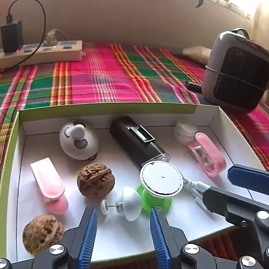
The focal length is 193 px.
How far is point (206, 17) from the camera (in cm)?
43.1
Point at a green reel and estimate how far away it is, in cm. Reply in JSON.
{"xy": [159, 188], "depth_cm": 13.7}
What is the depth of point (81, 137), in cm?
17.6
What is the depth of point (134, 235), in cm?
14.5
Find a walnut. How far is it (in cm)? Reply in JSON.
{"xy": [95, 180], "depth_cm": 14.7}
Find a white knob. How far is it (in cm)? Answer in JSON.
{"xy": [127, 199], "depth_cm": 13.7}
